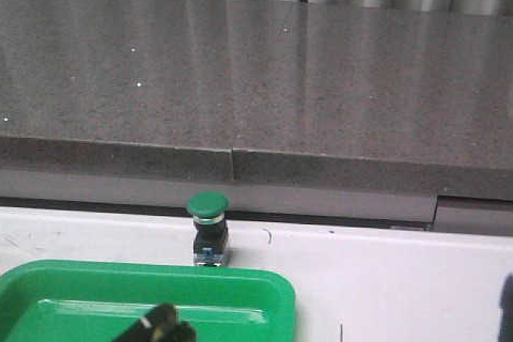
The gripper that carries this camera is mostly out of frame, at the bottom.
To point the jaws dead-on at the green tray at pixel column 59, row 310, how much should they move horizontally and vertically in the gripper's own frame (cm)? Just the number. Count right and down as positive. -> (-25.0, 19.4)
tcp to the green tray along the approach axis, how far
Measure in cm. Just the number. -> 31.0
